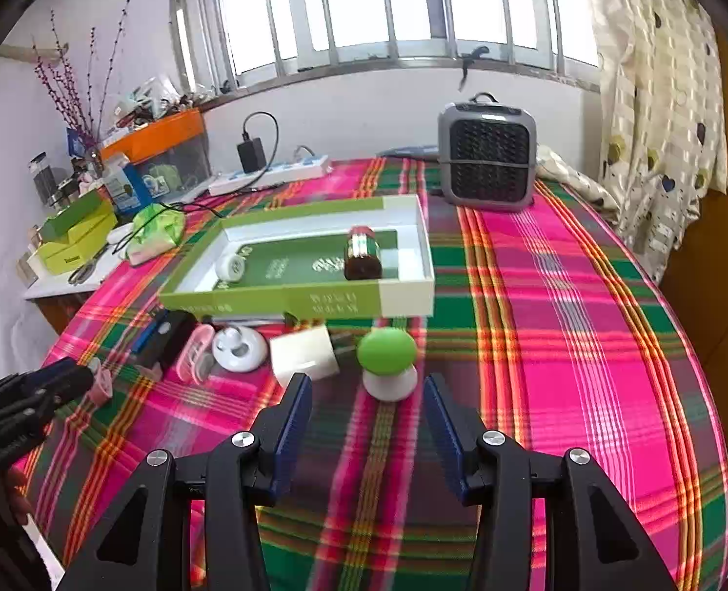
Query: dist point 338,99 to the green mushroom located at 386,357?
Result: 66.7 centimetres
Query: Camera distance of the green mushroom located at 386,357?
Result: 15.9 centimetres
Query: distance camera point 338,99
Result: 59.9 centimetres
Query: Let me know the depth of point 451,344.
Result: 19.5 centimetres
Query: Is point 370,394 in excess of 30 centimetres from the lens? Write 1 for yes and 0 for no.
Result: 0
Query: Okay, how far behind point 291,550 does point 185,168 sit?
Result: 51.3 centimetres
